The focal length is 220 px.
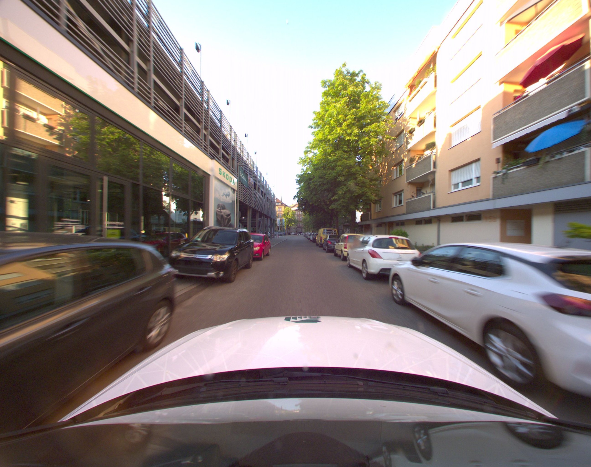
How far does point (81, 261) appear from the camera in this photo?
2.01 m

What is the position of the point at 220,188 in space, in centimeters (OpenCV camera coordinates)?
(-536, -288, 1491)

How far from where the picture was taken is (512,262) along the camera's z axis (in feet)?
8.22

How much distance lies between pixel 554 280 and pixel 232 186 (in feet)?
57.1

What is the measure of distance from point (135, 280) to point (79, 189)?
87.0 feet

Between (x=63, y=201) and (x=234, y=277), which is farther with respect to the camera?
(x=63, y=201)

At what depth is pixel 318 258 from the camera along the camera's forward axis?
12604 millimetres

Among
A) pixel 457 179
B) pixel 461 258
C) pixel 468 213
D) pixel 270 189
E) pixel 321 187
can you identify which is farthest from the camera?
pixel 270 189

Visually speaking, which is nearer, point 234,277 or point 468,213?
point 234,277

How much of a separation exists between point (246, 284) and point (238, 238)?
1819 millimetres

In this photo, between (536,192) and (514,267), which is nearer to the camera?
(514,267)

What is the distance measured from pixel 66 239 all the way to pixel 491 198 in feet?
44.8

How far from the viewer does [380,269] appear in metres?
6.77

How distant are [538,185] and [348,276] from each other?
8.10m

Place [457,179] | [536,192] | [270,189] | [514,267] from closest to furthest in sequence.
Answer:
[514,267], [536,192], [457,179], [270,189]

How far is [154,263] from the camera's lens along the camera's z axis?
3.10 meters

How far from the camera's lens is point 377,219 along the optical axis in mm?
24743

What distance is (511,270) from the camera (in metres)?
2.46

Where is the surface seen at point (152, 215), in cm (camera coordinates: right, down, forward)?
(-2022, -225, 3030)

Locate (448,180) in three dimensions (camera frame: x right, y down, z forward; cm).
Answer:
(945, -321, 1400)

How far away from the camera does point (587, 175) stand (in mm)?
6998

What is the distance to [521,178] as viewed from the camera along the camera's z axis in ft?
29.7

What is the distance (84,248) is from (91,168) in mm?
5485
